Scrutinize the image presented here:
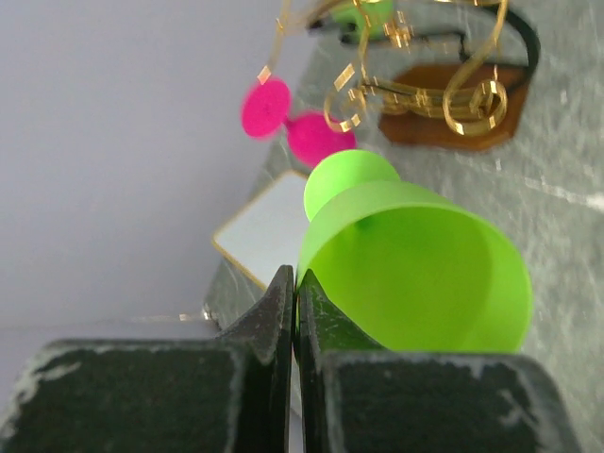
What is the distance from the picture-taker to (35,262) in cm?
58.9

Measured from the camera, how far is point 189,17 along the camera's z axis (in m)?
0.587

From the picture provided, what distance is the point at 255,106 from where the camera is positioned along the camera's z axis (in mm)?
447

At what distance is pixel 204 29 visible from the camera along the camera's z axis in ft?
2.007

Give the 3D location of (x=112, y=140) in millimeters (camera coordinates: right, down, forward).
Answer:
(-303, -143, 591)

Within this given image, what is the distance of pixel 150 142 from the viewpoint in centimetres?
63.4

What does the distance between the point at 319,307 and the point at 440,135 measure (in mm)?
528

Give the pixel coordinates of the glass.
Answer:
(415, 274)

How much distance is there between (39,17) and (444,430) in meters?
0.628

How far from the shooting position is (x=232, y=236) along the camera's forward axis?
66.5 centimetres

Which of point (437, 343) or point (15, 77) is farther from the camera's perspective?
point (15, 77)

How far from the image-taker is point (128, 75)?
56.5 centimetres

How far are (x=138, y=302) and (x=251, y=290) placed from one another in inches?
9.14

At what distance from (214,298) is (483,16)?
2.443ft

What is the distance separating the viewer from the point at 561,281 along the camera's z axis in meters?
0.452

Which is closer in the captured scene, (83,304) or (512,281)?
(512,281)

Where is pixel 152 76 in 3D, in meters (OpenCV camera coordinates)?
(-0.239, -0.245, 0.590)

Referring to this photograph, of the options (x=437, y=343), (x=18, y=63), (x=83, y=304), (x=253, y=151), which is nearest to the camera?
(x=437, y=343)
